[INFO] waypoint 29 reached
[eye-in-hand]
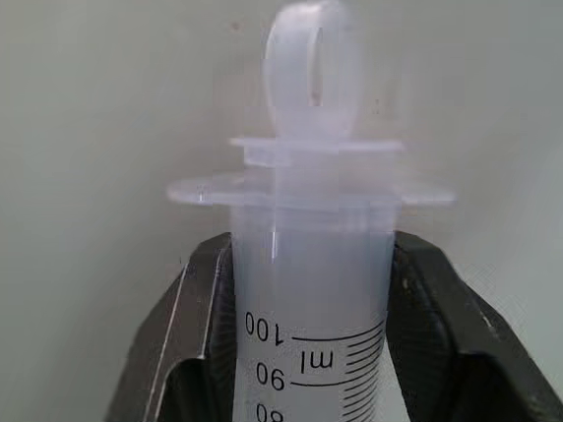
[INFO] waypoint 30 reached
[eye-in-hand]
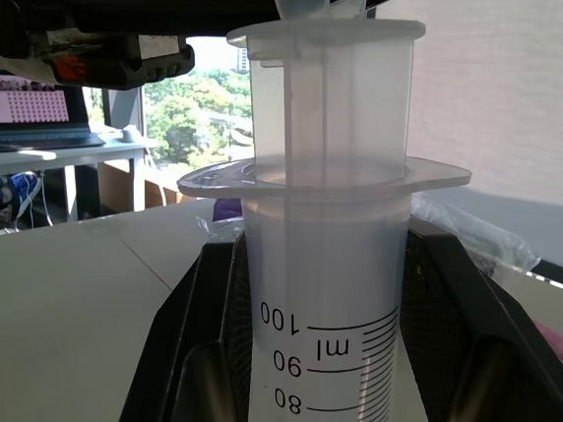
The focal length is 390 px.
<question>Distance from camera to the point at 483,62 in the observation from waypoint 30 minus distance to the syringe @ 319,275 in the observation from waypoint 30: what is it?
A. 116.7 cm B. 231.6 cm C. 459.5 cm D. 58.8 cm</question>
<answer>D</answer>
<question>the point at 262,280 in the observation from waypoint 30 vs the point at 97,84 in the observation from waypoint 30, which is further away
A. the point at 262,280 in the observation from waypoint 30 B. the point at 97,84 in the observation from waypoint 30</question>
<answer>B</answer>
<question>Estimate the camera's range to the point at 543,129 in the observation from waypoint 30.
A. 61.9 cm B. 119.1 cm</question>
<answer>A</answer>
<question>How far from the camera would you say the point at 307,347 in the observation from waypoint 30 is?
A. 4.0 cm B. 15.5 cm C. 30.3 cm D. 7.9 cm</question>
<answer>D</answer>
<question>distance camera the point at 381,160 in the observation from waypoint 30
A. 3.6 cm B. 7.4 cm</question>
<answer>B</answer>
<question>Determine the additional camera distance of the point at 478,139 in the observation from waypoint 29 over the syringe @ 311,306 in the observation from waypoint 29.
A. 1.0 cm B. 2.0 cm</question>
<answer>B</answer>
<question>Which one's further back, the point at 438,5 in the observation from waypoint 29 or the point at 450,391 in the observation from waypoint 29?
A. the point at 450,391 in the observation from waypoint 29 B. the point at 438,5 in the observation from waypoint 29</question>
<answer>B</answer>
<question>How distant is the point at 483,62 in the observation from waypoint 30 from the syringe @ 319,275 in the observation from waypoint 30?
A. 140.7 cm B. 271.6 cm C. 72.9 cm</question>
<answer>C</answer>
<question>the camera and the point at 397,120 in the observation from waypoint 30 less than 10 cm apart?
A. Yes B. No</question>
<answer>A</answer>
